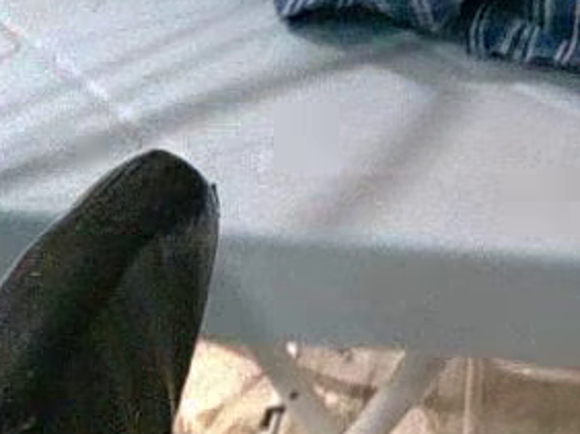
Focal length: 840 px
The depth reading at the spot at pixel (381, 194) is 239 millimetres.
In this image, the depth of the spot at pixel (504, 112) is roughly 270 millimetres.
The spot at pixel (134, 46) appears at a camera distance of 329 millimetres.
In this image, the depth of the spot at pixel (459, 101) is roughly 277 millimetres.
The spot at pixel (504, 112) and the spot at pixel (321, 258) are 91 millimetres apart.
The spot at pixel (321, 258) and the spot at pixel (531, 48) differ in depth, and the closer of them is the spot at pixel (321, 258).
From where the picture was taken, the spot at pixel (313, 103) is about 282 millimetres away.
